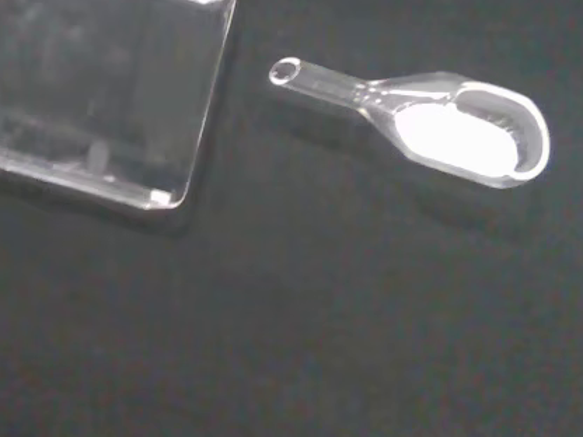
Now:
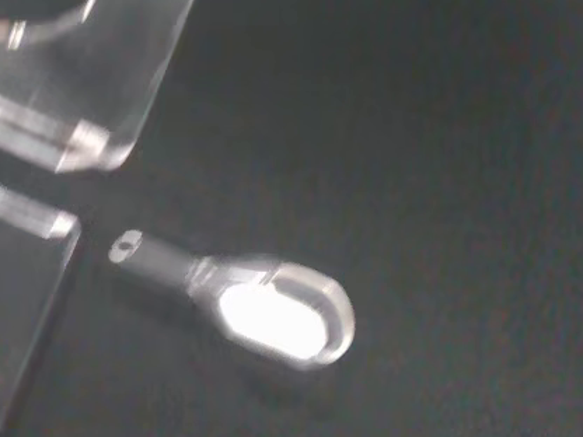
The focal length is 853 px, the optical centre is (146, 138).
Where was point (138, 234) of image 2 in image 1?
[295, 61]
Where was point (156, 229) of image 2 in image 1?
[316, 52]
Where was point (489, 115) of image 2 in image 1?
out of view
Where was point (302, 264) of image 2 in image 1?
[486, 78]
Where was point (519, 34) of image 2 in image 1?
out of view
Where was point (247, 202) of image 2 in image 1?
[420, 13]
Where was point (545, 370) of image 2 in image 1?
out of view
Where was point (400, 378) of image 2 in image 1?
out of view
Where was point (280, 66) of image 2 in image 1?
out of view
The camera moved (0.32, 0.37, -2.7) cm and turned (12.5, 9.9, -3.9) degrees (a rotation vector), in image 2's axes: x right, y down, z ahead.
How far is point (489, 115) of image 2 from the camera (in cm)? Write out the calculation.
Match in image 1: out of view, so can't triangulate
Depth by eye ≈ 47.3 cm
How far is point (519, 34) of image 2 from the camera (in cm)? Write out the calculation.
Match in image 1: out of view, so can't triangulate
Depth by eye ≈ 51.5 cm
